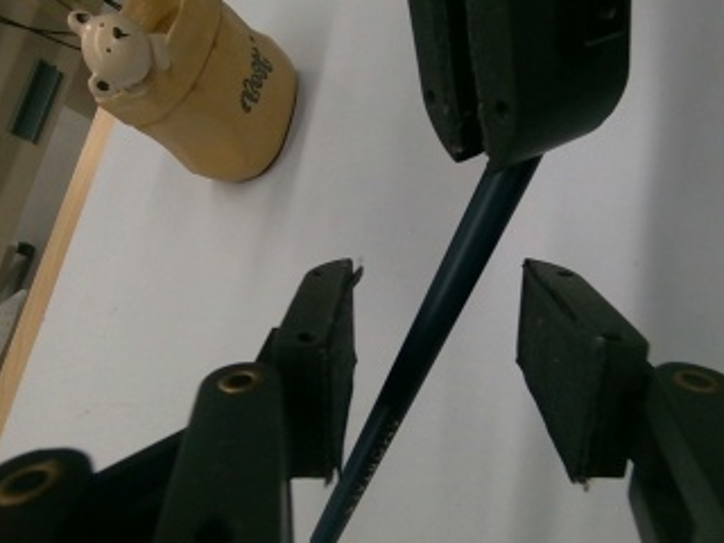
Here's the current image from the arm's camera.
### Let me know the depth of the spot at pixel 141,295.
31.0 centimetres.

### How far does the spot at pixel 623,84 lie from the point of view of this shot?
7.3 centimetres.

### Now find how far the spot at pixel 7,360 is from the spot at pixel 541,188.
45.7 centimetres.

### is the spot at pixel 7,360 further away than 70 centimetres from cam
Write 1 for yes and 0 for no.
0

